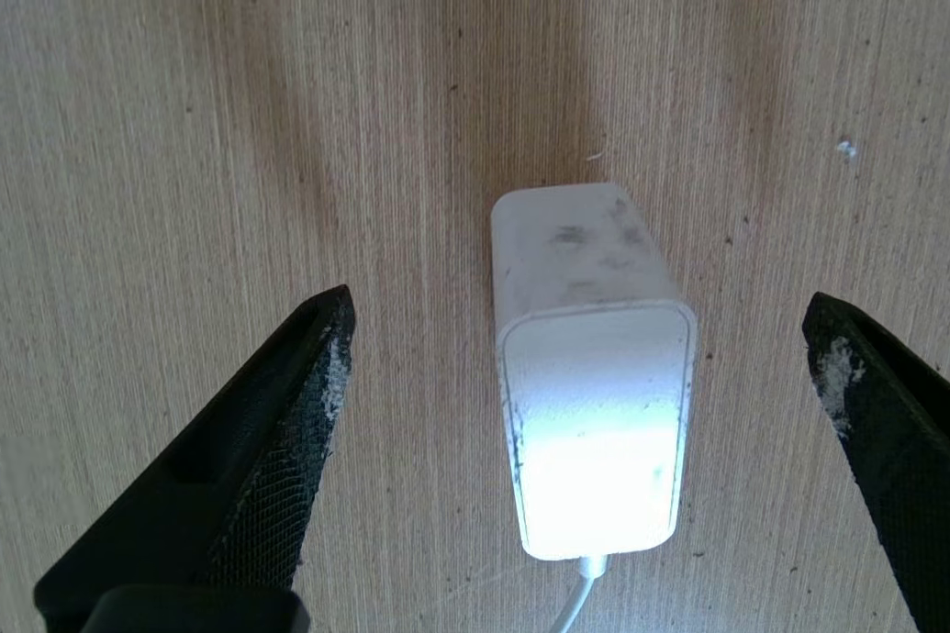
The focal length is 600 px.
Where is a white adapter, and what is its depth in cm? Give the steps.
Location: (589, 362)
Opposite edges: (500, 388), (693, 374)
Span in the image = sqrt((693 - 500)^2 + (388 - 374)^2) = 194 px
Real span: about 2.8 cm
Distance from the camera = focal length * real span / span in the image = 600 * 2.8 / 194 = 8.7 cm
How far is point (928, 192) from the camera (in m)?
0.134
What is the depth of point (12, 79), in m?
0.118
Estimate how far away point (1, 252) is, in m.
0.128
